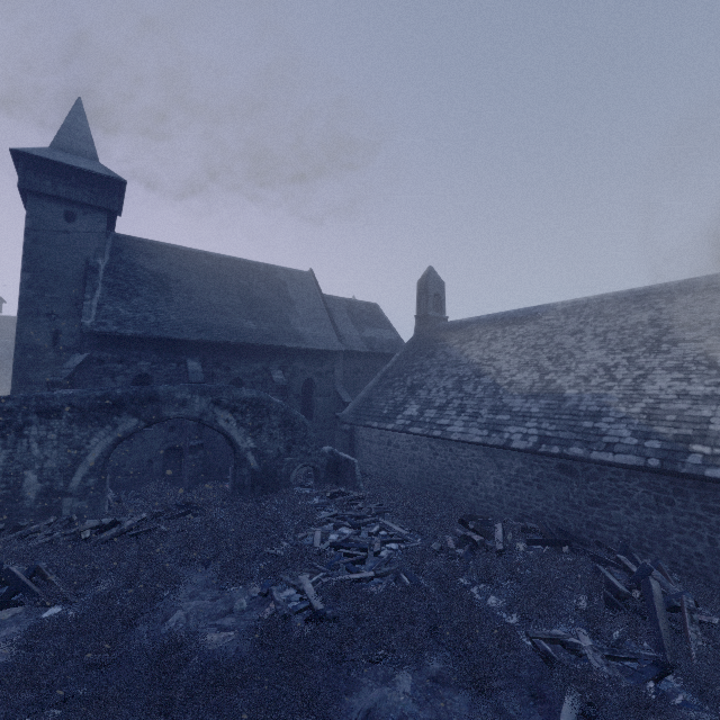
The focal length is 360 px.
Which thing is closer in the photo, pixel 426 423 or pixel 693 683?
pixel 693 683

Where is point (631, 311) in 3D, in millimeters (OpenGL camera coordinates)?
(10931, 1969, -14484)

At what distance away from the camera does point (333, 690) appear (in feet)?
18.0

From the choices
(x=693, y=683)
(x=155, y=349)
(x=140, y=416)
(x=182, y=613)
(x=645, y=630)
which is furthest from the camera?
(x=155, y=349)

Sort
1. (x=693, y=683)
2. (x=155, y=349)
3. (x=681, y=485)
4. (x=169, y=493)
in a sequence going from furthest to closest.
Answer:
1. (x=155, y=349)
2. (x=169, y=493)
3. (x=681, y=485)
4. (x=693, y=683)

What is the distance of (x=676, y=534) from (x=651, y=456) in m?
1.89

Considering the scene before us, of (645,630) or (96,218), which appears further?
(96,218)

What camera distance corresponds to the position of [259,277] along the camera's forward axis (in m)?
23.7

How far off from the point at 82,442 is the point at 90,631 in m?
7.31

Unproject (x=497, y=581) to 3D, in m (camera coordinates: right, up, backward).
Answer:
(3.37, -5.41, -8.80)

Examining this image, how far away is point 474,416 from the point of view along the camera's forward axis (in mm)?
14680

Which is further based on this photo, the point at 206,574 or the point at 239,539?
the point at 239,539

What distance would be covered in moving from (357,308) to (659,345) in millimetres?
19364

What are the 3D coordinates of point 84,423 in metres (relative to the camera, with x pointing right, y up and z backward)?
(-9.37, -2.17, -12.27)

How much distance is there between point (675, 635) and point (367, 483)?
11.7m

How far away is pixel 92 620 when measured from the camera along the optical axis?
268 inches

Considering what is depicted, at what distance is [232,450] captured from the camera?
15000 millimetres

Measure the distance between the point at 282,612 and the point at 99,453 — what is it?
934 centimetres

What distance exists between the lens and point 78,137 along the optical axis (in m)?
18.9

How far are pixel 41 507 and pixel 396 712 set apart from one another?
40.7 ft

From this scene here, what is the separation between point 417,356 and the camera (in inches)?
867

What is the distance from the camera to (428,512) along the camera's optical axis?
1355 cm

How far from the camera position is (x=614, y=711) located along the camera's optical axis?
5078 millimetres
